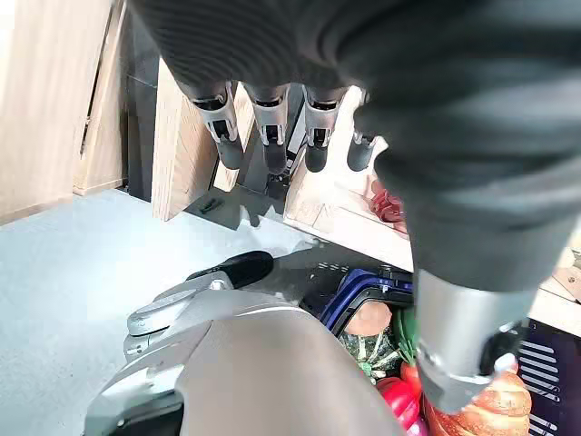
Q: closer one? the spot at [112, 230] / the spot at [343, 17]
A: the spot at [343, 17]
Q: What is the distance between the spot at [112, 230] and the spot at [405, 376], measured point to point (inches)? No need to be exact.
A: 27 inches
Q: What's the depth to the spot at [41, 384] (inches)? No need to be exact.
A: 24 inches
